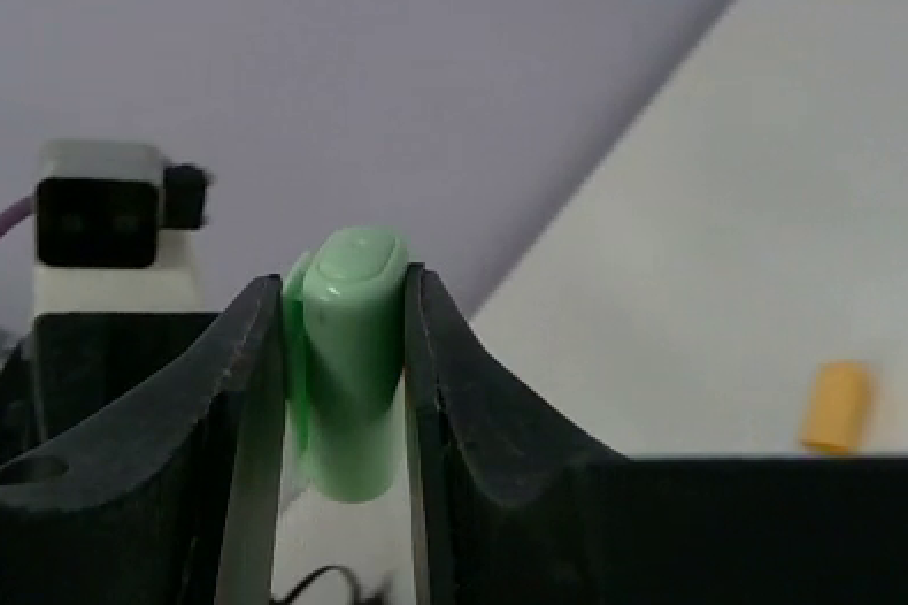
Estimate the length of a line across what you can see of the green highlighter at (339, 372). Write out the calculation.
Real size ≈ 4.7 cm
Edge pixels: (332, 497), (349, 228)
Size in pixels = √((349 − 332)² + (497 − 228)²) = 270 px
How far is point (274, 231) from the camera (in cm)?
72.7
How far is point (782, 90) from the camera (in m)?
0.584
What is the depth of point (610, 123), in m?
0.736
